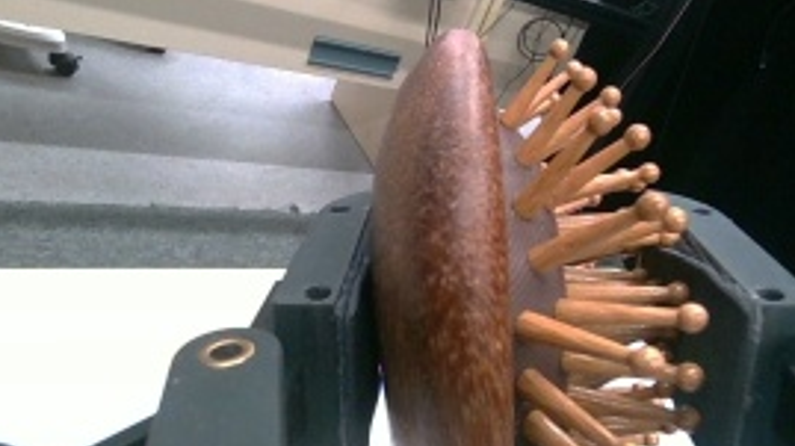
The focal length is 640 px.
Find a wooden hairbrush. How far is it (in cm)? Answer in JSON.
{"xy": [530, 332], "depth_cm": 8.7}
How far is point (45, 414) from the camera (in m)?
0.255
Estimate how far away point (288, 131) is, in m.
1.802
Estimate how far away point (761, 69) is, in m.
1.321
